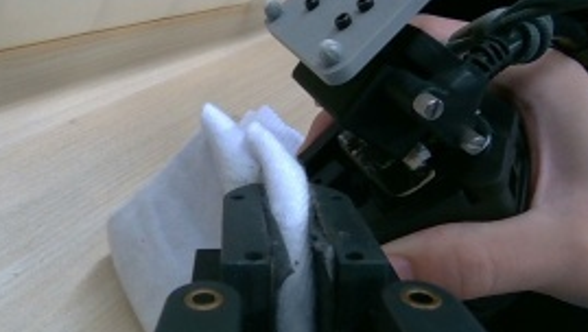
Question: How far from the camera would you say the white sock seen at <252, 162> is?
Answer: 4.7 inches

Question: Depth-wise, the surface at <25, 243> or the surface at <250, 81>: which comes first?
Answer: the surface at <25, 243>

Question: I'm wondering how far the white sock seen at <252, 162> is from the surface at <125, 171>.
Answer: 4.7 inches

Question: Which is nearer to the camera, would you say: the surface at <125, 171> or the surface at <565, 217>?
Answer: the surface at <565, 217>

